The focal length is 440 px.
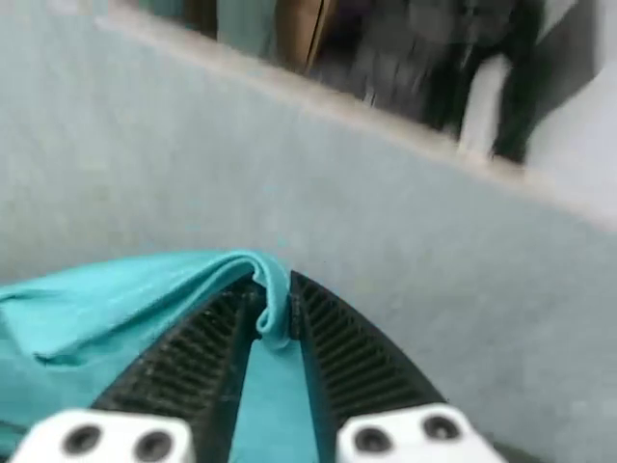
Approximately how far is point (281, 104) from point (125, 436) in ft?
1.003

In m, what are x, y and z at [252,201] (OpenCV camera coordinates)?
(-0.037, -0.018, 0.316)

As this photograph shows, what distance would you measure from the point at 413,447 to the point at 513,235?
1.002ft

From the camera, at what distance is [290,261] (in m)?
0.305

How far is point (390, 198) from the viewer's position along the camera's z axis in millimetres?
334

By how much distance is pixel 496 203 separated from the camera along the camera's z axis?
34.7cm

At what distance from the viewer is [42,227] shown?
28.7 centimetres

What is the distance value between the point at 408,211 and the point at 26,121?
28.4 centimetres

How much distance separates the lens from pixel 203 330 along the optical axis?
10.6 cm

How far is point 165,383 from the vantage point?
0.089 m

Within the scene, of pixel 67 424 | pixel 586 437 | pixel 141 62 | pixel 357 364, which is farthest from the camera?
pixel 141 62

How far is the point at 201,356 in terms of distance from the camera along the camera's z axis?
0.097m

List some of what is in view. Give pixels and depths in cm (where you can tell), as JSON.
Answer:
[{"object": "table", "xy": [194, 164], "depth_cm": 31.9}, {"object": "teal shirt", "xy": [117, 300]}]

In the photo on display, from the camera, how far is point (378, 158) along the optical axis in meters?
0.345

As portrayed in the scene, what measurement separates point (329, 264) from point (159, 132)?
0.158 metres

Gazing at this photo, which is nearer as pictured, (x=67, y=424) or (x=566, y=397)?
(x=67, y=424)

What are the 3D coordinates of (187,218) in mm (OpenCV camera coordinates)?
(-80, -5, 304)

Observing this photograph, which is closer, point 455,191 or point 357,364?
point 357,364
